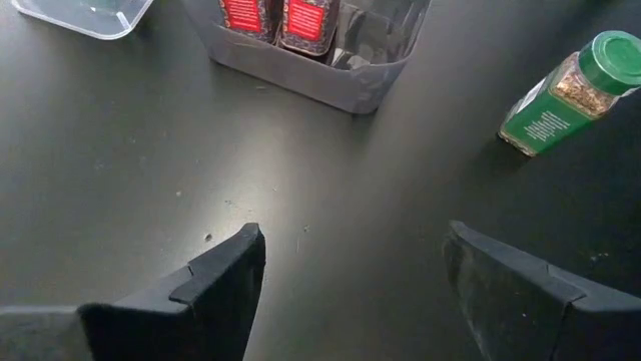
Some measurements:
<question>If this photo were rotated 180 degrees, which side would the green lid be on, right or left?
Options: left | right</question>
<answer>left</answer>
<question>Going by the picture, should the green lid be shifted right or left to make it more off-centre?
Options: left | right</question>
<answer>right</answer>
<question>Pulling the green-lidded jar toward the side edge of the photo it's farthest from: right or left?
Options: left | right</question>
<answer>left</answer>
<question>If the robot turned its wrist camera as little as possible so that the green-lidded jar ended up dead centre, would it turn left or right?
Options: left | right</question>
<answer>right</answer>
